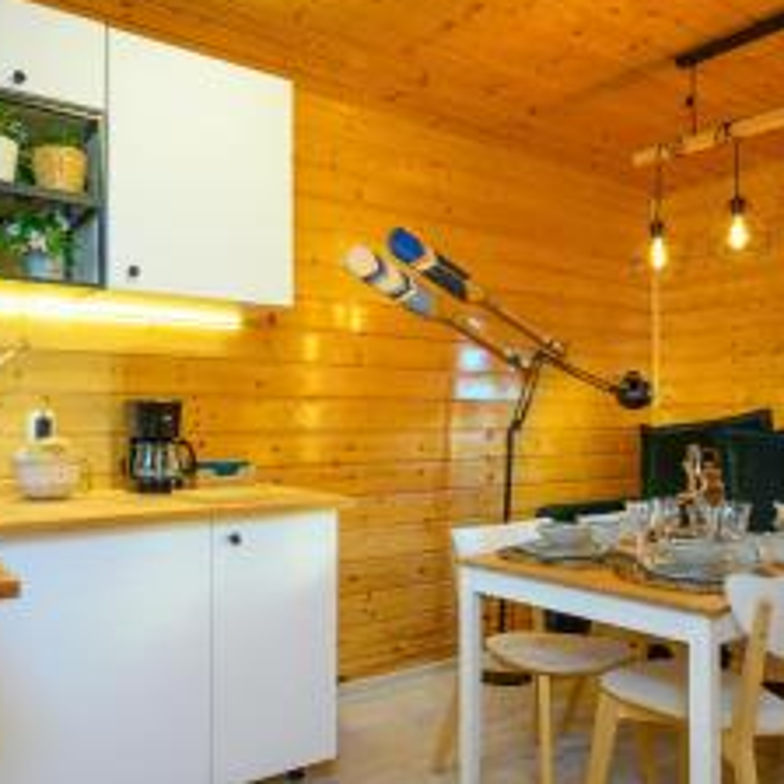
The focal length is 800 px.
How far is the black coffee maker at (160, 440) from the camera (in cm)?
249.6
